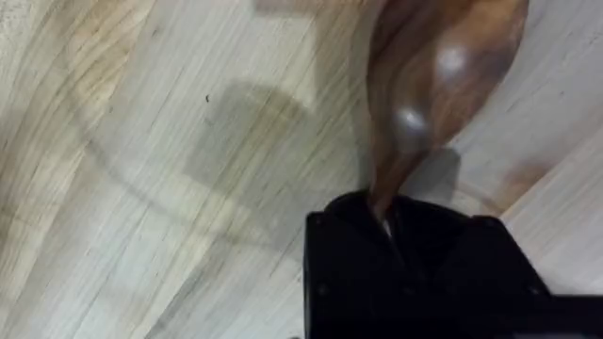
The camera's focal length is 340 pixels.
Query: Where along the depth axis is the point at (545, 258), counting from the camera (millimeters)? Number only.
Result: 227
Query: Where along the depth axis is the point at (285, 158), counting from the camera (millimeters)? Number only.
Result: 199
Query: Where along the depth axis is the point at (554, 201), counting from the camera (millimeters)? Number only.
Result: 209
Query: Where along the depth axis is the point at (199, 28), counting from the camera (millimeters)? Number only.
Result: 171
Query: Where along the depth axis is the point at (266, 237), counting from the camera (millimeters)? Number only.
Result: 223
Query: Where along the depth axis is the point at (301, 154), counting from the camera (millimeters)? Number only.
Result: 198
